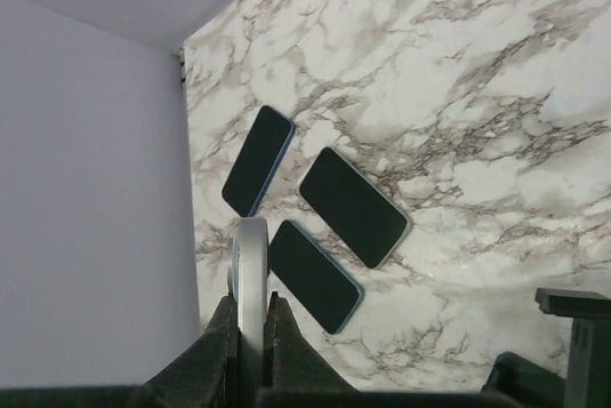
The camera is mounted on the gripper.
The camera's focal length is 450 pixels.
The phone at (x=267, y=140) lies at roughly 595 mm from the camera.
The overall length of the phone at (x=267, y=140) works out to 145 mm.
